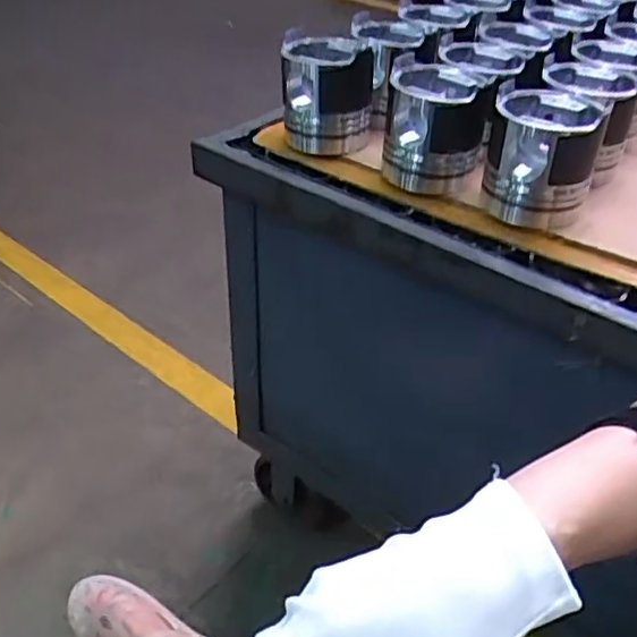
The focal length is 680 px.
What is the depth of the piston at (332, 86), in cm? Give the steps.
Edges: (327, 36), (327, 157)
Real span ≈ 13.2 cm
Apparent span = 157 − 36 = 121 px
Distance from the camera = focal length × real span ÷ apparent span = 680 × 13.2 ÷ 121 = 74.2 cm
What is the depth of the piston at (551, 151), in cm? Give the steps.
Edges: (555, 89), (529, 228)
Real span ≈ 13.4 cm
Apparent span = √((555 − 529)² + (228 − 89)²) = 141 px
Distance from the camera = focal length × real span ÷ apparent span = 680 × 13.4 ÷ 141 = 64.6 cm
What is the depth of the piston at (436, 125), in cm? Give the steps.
Edges: (436, 62), (436, 195)
Real span ≈ 13.5 cm
Apparent span = 195 − 62 = 133 px
Distance from the camera = focal length × real span ÷ apparent span = 680 × 13.5 ÷ 133 = 69.0 cm
